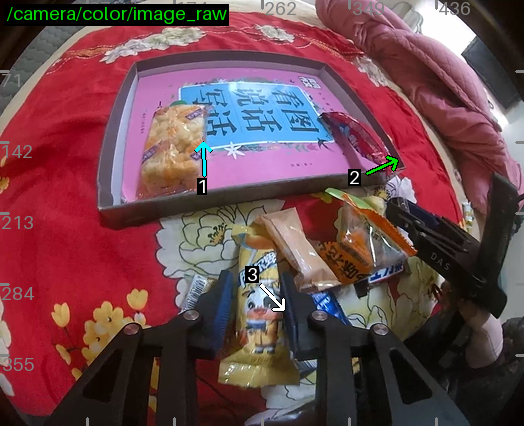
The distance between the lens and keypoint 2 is 0.196 m.
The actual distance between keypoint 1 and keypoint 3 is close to 0.123 m.
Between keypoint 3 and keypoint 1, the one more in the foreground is keypoint 3.
